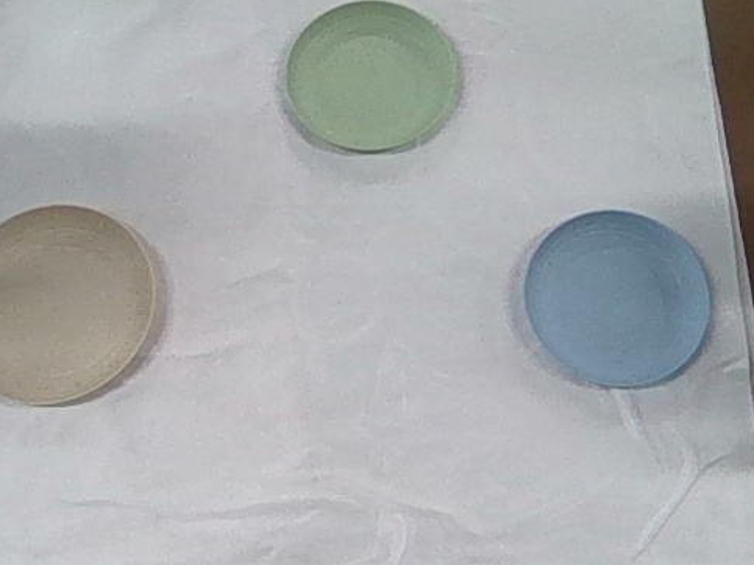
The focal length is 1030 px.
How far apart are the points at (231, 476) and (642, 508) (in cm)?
41.5
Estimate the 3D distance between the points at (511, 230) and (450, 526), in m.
0.33
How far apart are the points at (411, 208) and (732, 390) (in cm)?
39.5
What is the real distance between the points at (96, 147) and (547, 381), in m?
0.58
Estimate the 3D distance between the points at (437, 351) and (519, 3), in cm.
45.1
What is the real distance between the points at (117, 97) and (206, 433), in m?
0.42
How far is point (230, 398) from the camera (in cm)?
108.2
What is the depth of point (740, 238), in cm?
113.4
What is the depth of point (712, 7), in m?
1.25
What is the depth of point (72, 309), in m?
1.12
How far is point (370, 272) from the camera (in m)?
1.14
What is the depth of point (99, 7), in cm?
125.6
